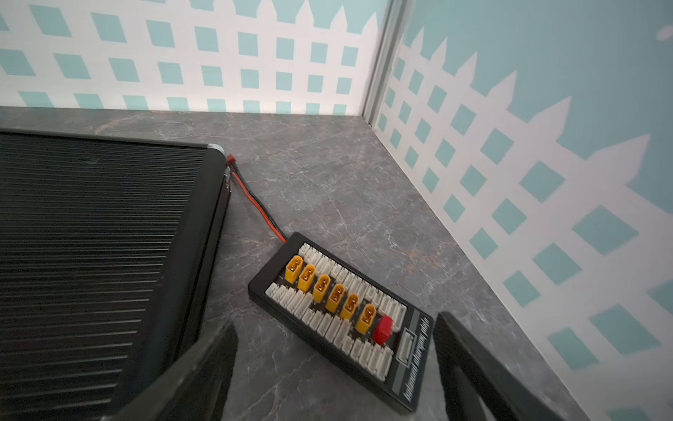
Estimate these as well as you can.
the connector board at (342, 309) breadth: 6.9 centimetres
the connector board at (342, 309) length: 14.3 centimetres
depth to the connector board at (342, 309): 18.4 centimetres
